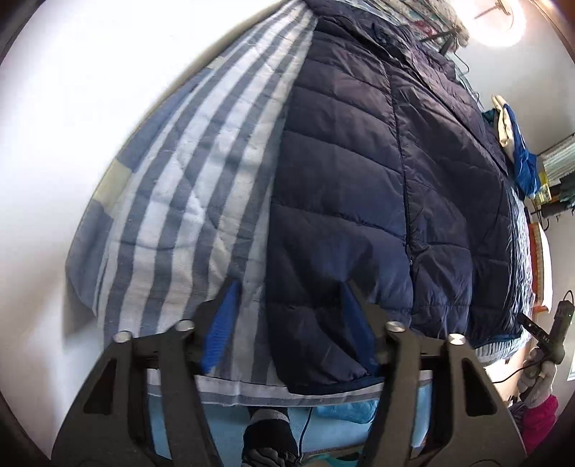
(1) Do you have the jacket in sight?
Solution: Yes.
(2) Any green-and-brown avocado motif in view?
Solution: No.
